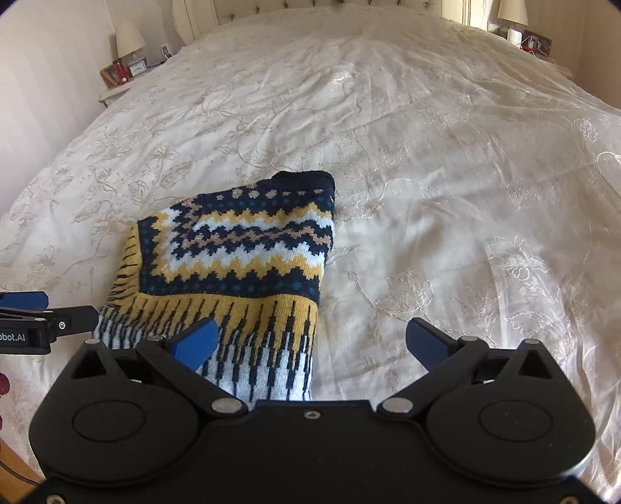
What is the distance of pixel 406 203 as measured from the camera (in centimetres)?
30.8

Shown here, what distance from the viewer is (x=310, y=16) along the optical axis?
1059 mm

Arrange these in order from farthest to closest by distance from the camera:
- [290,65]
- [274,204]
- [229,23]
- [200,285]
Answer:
[229,23], [290,65], [274,204], [200,285]

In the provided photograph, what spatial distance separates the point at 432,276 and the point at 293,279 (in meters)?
0.12

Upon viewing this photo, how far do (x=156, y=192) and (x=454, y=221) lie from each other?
0.40 m

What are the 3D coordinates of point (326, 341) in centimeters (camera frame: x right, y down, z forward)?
(1.1, 7.1, 22.0)

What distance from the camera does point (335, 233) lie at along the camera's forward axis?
0.953 ft

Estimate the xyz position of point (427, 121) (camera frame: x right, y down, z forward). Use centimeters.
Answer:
(18.1, -20.5, 39.8)

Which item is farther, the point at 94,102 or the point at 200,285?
the point at 94,102

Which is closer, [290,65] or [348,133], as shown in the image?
[348,133]

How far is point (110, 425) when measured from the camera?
0.133 ft

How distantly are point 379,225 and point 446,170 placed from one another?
0.14 metres

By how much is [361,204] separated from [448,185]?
115 millimetres

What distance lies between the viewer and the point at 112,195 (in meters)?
0.39

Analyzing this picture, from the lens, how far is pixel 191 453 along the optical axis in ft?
0.13

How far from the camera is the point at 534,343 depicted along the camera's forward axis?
2.79 inches

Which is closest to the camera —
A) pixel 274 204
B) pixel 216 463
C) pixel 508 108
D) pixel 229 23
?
pixel 216 463

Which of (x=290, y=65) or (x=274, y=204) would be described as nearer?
(x=274, y=204)

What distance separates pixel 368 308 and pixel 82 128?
1956 mm

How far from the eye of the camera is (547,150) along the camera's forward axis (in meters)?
0.28

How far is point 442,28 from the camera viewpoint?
95.9 cm

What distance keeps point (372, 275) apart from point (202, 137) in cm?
38.3

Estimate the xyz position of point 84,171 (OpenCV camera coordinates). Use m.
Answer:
(-0.489, -0.173, 0.456)
